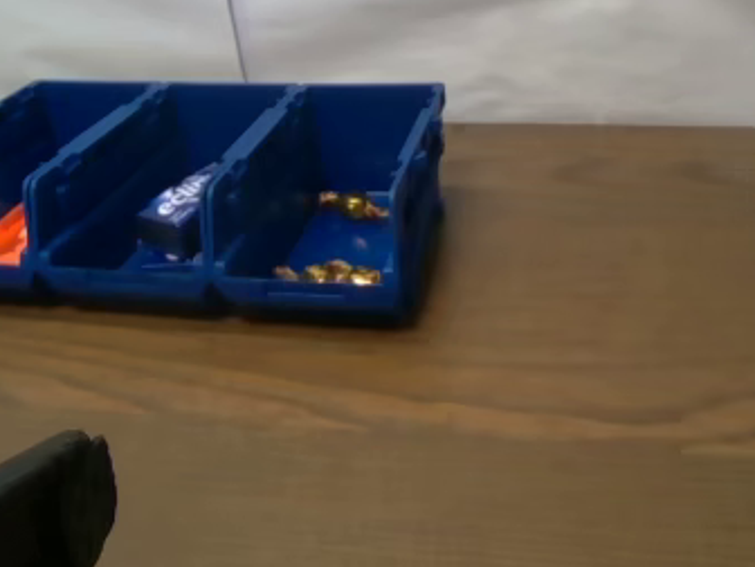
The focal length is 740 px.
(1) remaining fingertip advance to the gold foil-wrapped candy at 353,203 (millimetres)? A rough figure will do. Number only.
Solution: 358
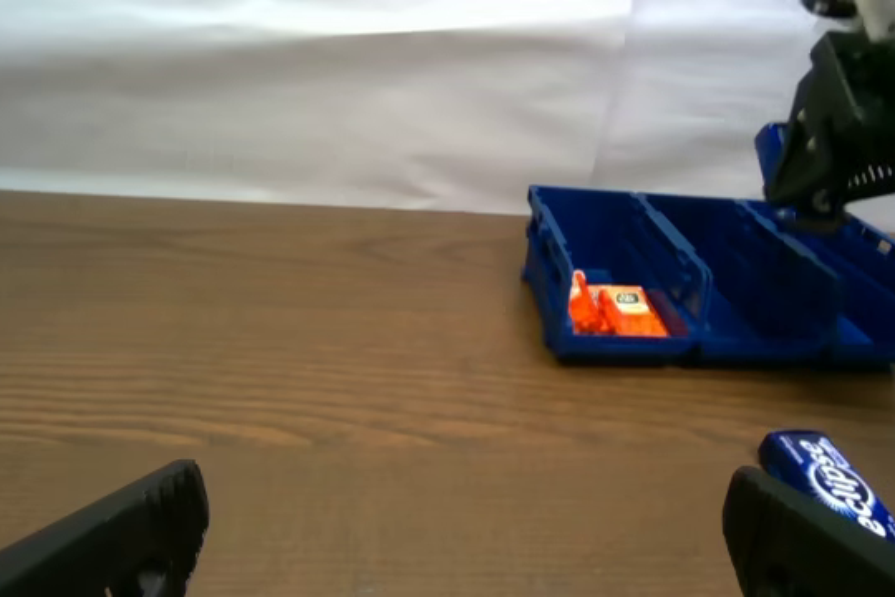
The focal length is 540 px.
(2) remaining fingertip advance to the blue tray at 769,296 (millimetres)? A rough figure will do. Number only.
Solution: 338
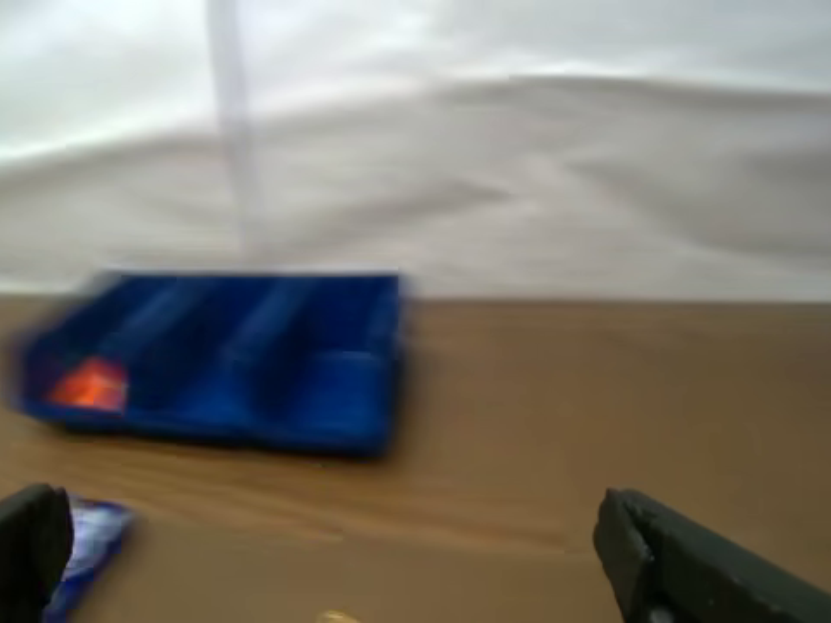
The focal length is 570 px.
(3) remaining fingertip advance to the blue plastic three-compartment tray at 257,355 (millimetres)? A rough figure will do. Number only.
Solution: 262
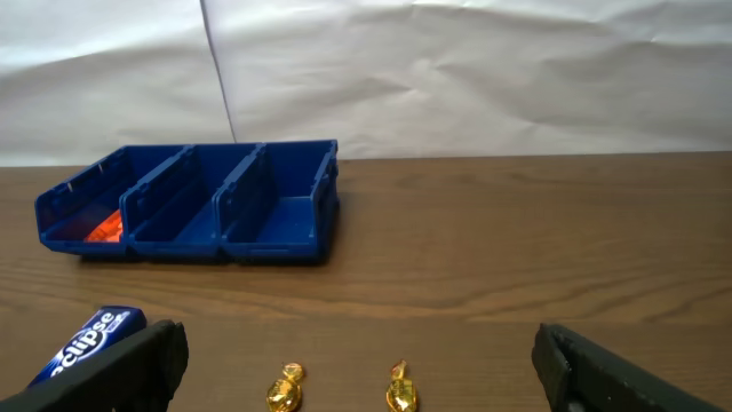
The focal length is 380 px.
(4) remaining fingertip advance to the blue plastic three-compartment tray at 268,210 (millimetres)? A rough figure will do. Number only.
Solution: 332
